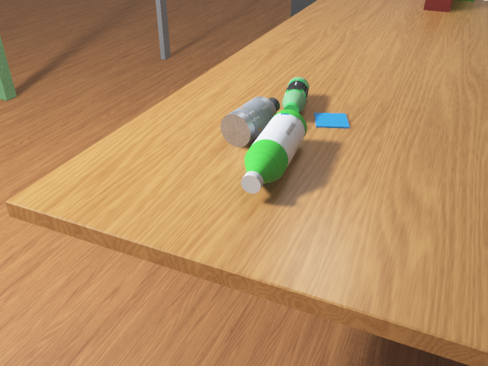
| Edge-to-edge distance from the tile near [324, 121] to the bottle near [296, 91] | 2.4 centimeters |
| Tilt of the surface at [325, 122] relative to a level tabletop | 1° |
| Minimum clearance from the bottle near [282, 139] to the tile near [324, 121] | 8.3 centimeters |
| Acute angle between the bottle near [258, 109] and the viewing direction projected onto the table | 32° |
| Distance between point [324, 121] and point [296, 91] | 8.4 centimeters |
